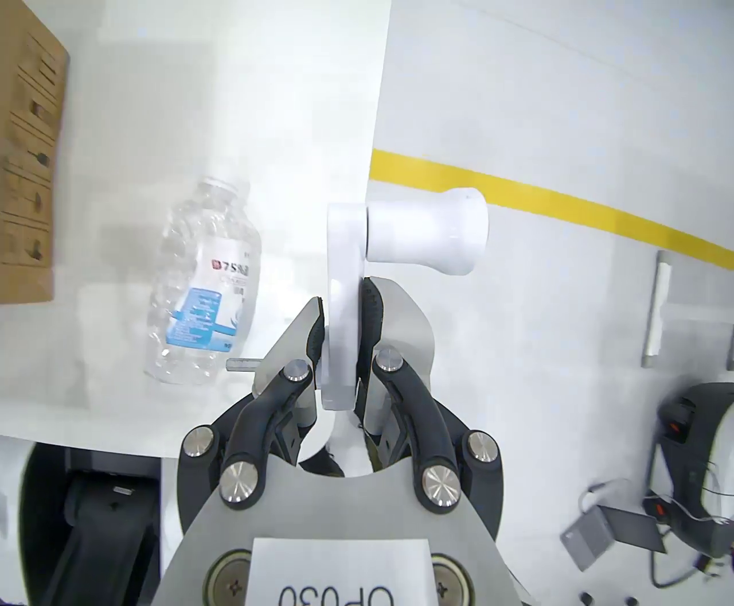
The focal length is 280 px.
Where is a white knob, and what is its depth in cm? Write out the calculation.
Pixel: (444, 232)
Endpoints: (368, 230), (488, 231)
Apparent span = √((488 − 368)² + (231 − 230)²) = 120 px
Actual span ≈ 4.6 cm
Distance = focal length × actual span ÷ apparent span = 280 × 4.6 ÷ 120 = 10.7 cm
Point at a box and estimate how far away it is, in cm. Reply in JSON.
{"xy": [31, 280], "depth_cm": 21.5}
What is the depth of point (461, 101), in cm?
92.3
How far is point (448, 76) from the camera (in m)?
0.92
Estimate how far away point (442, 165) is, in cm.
91.8
